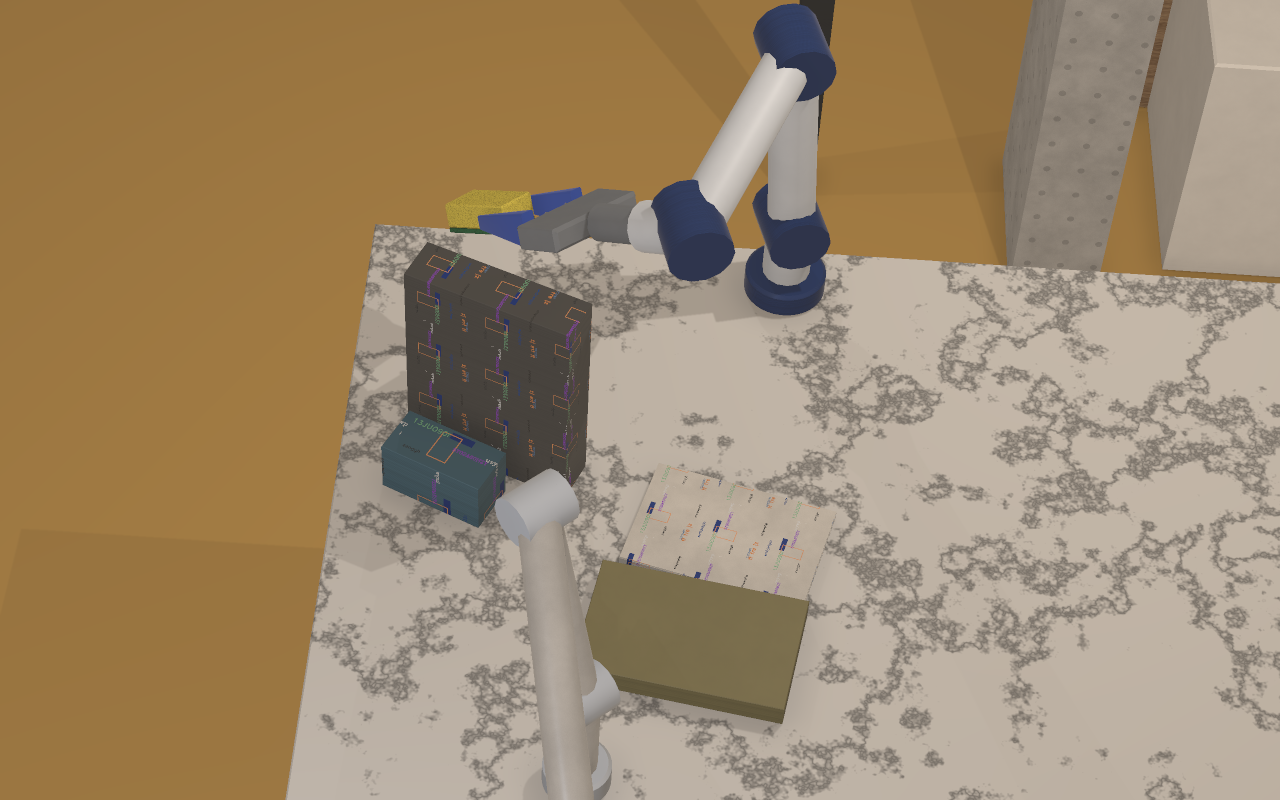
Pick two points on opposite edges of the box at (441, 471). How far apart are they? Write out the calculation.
Actual span ≈ 9.3 cm
Edge pixels: (427, 504), (459, 432)
Span in pixels = √((459 - 427)² + (504 - 432)²) = 79 px
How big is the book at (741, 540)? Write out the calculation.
Actual span ≈ 21.7 cm
Edge pixels: (638, 512), (819, 562)
Span in pixels = √((819 - 638)² + (562 - 512)²) = 188 px
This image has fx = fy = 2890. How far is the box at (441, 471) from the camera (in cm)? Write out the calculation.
Distance from the camera = focal length × actual span / span in pixels = 2890 × 9.3 / 79 = 340.2 cm
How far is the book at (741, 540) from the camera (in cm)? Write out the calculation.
Distance from the camera = focal length × actual span / span in pixels = 2890 × 21.7 / 188 = 333.6 cm
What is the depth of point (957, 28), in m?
4.900
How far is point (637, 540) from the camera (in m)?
3.300
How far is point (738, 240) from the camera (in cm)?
455.2
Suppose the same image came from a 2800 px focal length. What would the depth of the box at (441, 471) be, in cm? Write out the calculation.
Distance from the camera = focal length × actual span / span in pixels = 2800 × 9.3 / 79 = 329.6 cm
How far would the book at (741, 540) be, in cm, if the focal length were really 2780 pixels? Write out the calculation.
Distance from the camera = focal length × actual span / span in pixels = 2780 × 21.7 / 188 = 320.9 cm
